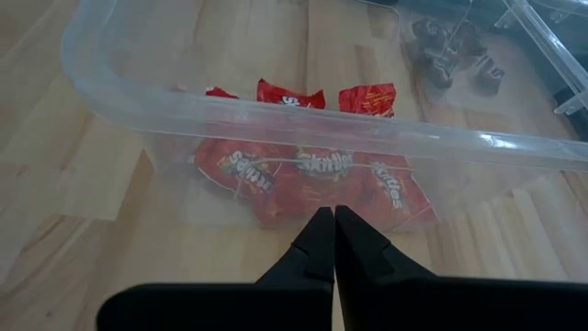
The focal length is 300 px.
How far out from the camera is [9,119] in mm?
235

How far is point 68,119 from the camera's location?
0.809 feet

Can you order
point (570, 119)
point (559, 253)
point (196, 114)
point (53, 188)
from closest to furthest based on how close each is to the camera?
point (196, 114) < point (53, 188) < point (559, 253) < point (570, 119)

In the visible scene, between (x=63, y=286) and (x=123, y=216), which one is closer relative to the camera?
(x=63, y=286)

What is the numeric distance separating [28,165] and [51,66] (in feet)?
0.352

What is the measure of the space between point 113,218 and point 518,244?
0.355 m

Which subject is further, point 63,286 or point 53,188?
point 53,188

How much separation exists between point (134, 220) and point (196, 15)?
26.2 cm

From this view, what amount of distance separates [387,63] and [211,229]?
31.0cm

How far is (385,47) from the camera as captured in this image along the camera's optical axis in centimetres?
41.4

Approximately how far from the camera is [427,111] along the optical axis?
361 millimetres

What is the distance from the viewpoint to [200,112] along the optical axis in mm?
119

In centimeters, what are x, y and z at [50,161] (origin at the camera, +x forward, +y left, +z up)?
(22.5, 18.8, 0.4)

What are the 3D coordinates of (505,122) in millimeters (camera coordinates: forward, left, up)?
(387, -272, 58)

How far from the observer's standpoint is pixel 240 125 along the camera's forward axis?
122mm

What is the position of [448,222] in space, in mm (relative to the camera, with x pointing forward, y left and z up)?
(280, -143, -52)

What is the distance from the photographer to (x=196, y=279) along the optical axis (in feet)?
0.671

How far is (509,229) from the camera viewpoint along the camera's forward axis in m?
0.292

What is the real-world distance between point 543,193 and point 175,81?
41.4 centimetres

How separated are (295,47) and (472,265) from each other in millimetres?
301

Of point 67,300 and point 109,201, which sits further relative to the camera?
point 109,201

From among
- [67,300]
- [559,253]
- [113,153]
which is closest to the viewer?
[67,300]

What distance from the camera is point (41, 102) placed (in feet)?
0.818
